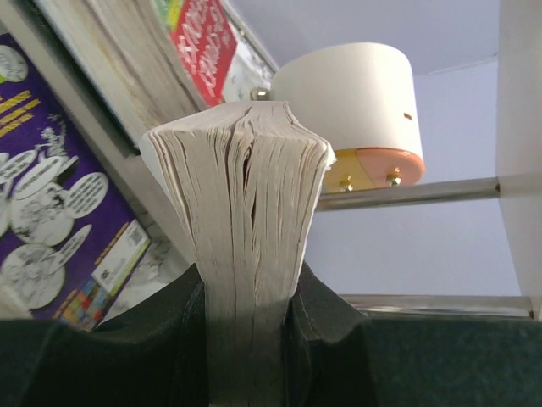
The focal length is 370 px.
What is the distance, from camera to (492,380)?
3.1cm

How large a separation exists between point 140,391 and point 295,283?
0.164 feet

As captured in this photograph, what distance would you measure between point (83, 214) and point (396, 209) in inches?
24.46

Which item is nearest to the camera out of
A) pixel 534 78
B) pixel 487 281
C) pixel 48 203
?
pixel 534 78

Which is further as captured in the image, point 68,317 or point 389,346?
point 68,317

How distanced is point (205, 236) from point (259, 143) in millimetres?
29

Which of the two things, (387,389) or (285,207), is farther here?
(285,207)

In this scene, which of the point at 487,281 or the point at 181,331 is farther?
the point at 487,281

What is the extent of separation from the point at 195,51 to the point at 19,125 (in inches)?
5.14

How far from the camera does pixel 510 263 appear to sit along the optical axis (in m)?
0.655

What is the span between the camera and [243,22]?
0.617 meters

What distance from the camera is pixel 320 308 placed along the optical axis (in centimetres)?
8.4

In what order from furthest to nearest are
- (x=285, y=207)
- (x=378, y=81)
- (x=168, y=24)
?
(x=378, y=81) → (x=168, y=24) → (x=285, y=207)

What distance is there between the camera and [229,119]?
0.363ft

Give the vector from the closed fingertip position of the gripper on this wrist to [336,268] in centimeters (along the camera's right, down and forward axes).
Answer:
(14.7, 11.7, 63.1)

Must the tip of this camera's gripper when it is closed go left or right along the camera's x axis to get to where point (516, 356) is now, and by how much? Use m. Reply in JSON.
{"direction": "right", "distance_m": 0.030}

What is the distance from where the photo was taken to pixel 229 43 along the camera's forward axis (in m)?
0.289

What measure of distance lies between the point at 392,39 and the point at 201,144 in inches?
27.48

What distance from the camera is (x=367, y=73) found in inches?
20.32

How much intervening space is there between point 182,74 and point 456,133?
687 mm

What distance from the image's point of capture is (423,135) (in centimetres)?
76.3

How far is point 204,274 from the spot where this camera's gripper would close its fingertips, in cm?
4.9

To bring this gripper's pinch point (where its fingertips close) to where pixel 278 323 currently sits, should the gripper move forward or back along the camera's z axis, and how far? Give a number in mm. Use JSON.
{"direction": "back", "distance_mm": 46}

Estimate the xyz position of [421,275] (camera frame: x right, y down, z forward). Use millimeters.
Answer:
(291, 140, 710)

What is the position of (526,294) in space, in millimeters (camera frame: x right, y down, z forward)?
(218, 78, 312)

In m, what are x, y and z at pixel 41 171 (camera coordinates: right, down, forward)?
(-0.161, -0.022, 0.254)

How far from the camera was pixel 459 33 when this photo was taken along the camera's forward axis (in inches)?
26.08
